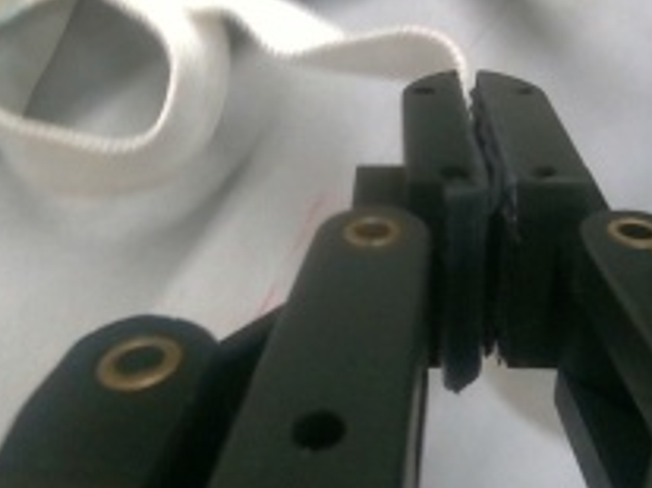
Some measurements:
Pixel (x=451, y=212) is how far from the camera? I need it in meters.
0.088 meters.
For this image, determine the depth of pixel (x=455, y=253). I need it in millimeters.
89 millimeters.
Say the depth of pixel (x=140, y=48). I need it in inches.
7.1 inches.
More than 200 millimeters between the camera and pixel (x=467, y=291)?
No.
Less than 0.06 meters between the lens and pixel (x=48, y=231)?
No.
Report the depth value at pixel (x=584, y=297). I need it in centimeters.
7.7 centimeters.
